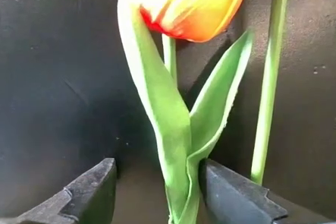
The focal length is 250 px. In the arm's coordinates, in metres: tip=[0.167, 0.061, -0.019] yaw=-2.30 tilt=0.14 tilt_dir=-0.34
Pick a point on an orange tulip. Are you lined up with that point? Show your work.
Orange tulip: at (187, 12)
Going straight down, the gripper lands at: (162, 171)
Error right in the picture ≈ 0.006 m
Error up in the picture ≈ 0.061 m
Picture right, in the arm's axes = (cos(yaw), sin(yaw)) = (cos(-2.30), sin(-2.30)) = (-0.666, -0.746)
Picture up, in the arm's axes = (-sin(yaw), cos(yaw)) = (0.746, -0.666)
Move = error right * picture right + error up * picture up = 0.006 * (-0.666, -0.746) + 0.061 * (0.746, -0.666) = (0.042, -0.045) m
New position = tip + move = (0.167, 0.061) + (0.042, -0.045) = (0.209, 0.016) m
Length of the move = sqrt(0.042^2 + (-0.045)^2) = 0.062 m
Lined up (within 0.02 m)? 0.062 >= 0.02, so no
